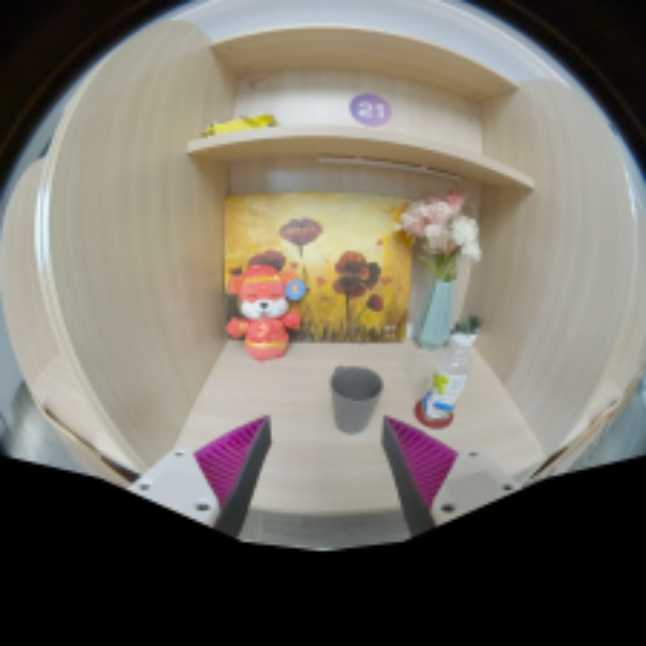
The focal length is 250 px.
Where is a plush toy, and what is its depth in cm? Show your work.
Pixel: (263, 292)
Edge pixels: (262, 359), (267, 267)
Apparent size = sqrt((267 - 262)^2 + (359 - 267)^2) = 92 px
Real size: about 21.9 cm
Depth = focal length * real size / apparent size = 250 * 21.9 / 92 = 59.5 cm
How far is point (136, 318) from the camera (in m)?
0.296
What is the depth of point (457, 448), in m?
0.379
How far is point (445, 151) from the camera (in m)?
0.343
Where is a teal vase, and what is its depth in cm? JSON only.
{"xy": [431, 330], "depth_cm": 62.9}
